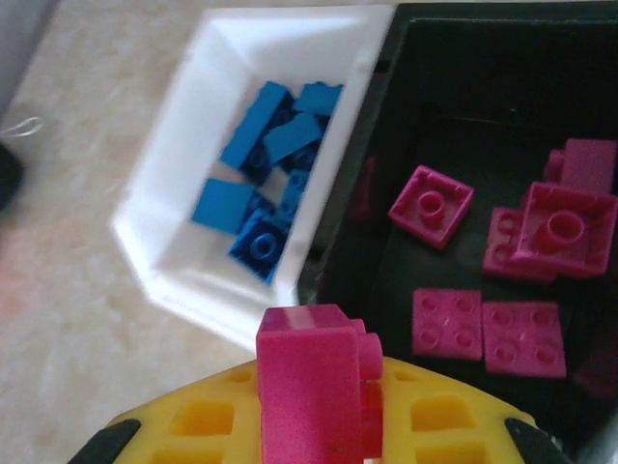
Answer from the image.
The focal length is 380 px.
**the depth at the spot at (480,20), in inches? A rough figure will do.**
6in.

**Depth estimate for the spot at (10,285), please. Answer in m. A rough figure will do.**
0.36m.

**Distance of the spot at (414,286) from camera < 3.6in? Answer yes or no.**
No.

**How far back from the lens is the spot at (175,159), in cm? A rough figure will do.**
23cm.

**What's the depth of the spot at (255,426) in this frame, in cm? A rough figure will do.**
6cm.

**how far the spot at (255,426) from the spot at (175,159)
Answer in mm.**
198mm.

